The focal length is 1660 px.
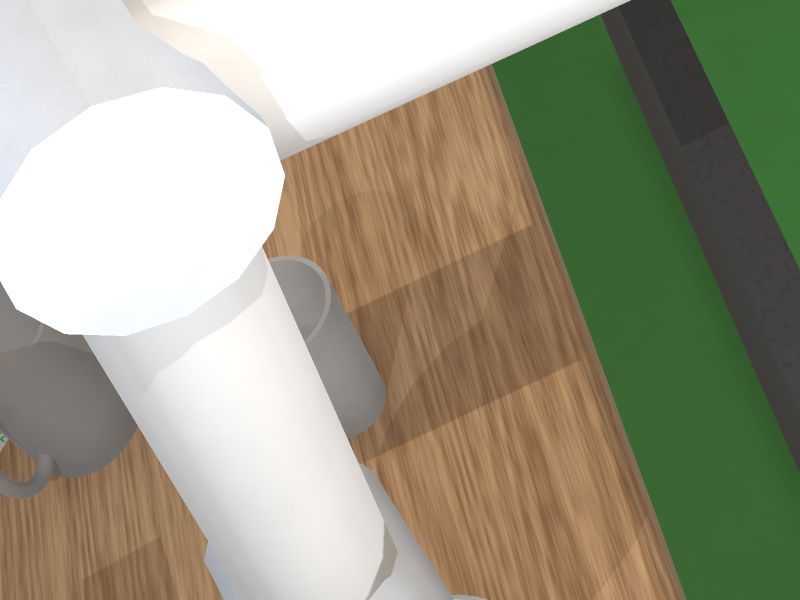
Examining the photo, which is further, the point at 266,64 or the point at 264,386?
the point at 264,386

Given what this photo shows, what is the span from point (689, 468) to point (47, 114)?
1.509 metres

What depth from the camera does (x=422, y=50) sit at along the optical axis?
465 mm

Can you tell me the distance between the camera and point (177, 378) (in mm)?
534

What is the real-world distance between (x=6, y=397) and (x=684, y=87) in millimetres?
463

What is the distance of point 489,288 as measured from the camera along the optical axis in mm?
973

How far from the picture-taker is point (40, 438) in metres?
0.976

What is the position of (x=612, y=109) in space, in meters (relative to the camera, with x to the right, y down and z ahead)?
(0.279, -0.250, 2.186)

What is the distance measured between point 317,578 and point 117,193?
0.763 feet

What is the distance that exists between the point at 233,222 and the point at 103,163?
0.161ft

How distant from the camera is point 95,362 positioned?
38.71 inches

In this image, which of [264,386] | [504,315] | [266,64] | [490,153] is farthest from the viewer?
[490,153]

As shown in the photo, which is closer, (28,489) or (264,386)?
(264,386)

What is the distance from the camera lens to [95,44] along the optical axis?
1.471ft

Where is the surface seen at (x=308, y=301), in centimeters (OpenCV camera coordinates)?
(-5.1, 0.1, 93.1)

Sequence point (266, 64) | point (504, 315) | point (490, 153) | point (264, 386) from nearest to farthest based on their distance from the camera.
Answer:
point (266, 64)
point (264, 386)
point (504, 315)
point (490, 153)

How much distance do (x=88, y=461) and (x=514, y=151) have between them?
1.050 feet

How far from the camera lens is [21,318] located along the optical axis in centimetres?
100.3

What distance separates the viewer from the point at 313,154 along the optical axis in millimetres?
1086

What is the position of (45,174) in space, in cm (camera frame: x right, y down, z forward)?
(-9.3, -3.3, 43.6)

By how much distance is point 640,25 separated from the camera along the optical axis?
0.673 metres

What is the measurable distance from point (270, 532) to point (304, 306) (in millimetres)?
338
